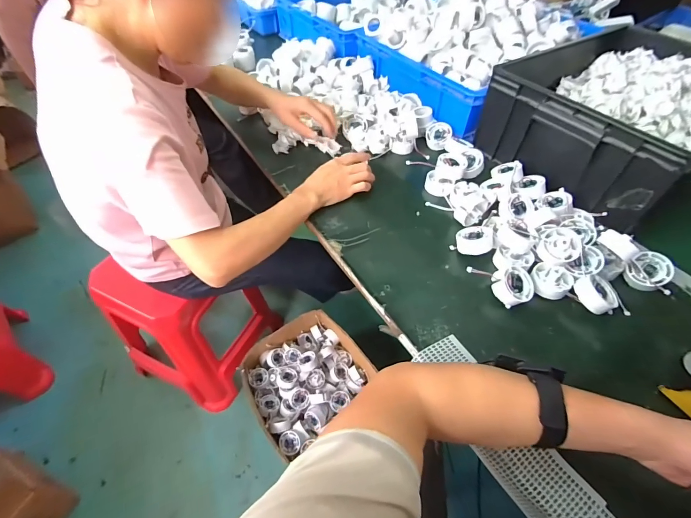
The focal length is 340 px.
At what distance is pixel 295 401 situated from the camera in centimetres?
92.5

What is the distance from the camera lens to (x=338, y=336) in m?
1.045

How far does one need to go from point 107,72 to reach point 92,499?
114.0 centimetres

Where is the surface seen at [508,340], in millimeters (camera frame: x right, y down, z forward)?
(225, 113, 474)

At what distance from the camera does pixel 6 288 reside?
4.547 ft

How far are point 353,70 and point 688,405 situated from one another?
0.902m

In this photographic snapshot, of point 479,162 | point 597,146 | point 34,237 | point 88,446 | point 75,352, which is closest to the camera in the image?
point 597,146

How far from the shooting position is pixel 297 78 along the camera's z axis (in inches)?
34.41

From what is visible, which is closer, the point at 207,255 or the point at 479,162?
the point at 207,255

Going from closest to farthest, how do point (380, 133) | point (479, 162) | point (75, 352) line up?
point (479, 162) → point (380, 133) → point (75, 352)

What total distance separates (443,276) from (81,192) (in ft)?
1.988

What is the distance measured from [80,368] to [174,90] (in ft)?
4.284

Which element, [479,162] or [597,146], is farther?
[479,162]

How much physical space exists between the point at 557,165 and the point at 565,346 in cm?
31.8

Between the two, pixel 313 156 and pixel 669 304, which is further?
pixel 313 156

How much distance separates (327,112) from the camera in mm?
667

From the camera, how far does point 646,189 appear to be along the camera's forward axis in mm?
526

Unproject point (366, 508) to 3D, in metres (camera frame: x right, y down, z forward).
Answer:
(0.014, 0.162, 0.222)

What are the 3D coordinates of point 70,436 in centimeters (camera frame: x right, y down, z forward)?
(-86.6, 55.8, 107.9)

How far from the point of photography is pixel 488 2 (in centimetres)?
77.2

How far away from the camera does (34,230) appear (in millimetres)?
1493

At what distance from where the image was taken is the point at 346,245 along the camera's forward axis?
22.65 inches

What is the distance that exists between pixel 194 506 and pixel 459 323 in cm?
96.6
